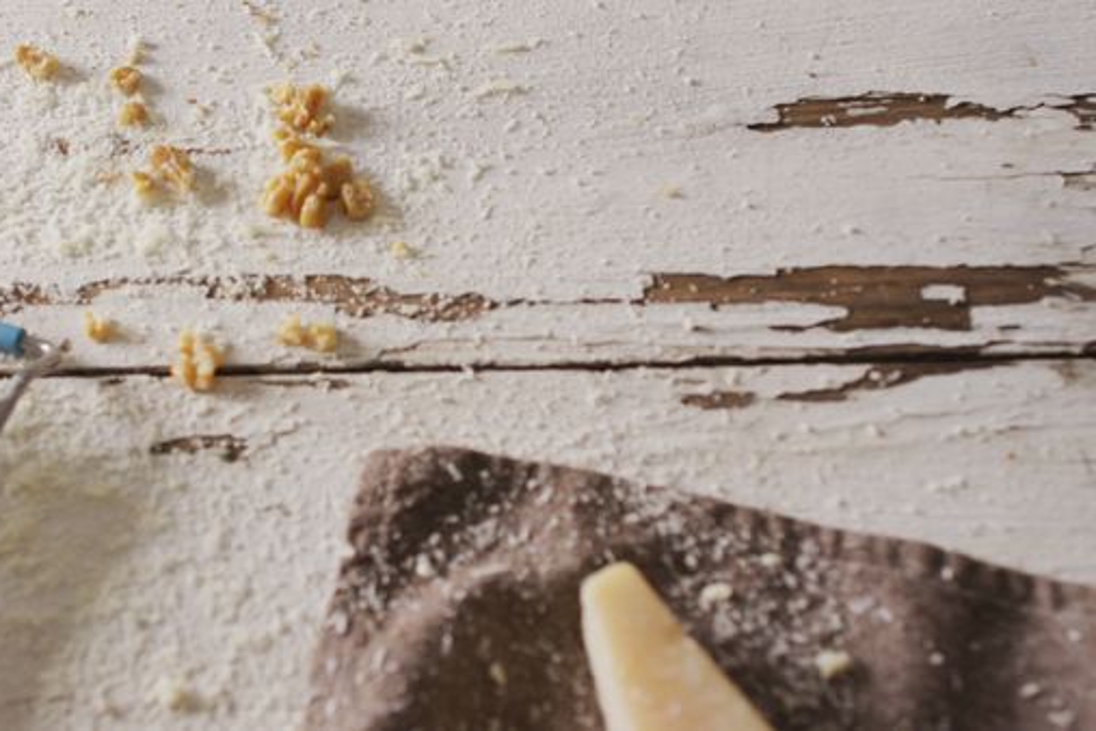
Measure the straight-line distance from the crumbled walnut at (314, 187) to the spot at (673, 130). 10.5 cm
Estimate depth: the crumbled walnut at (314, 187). 55.4 cm
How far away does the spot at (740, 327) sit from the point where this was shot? 52.7 cm
